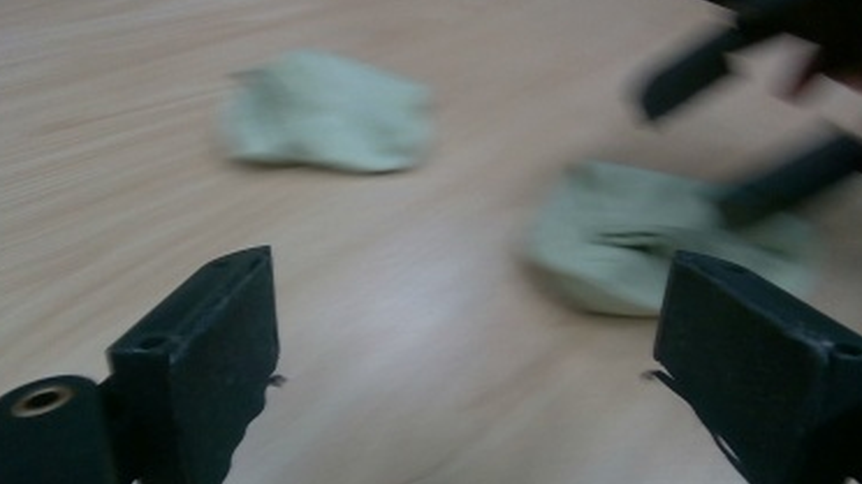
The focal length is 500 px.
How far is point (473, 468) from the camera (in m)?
0.15
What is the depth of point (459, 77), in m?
0.31
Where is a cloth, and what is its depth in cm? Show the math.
Pixel: (624, 214)
Endpoints: (534, 224), (812, 277)
Apparent size = √((812 − 534)² + (277 − 224)²) = 283 px
Actual size ≈ 12.8 cm
Depth = focal length × actual size ÷ apparent size = 500 × 12.8 ÷ 283 = 22.6 cm
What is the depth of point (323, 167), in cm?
23.7
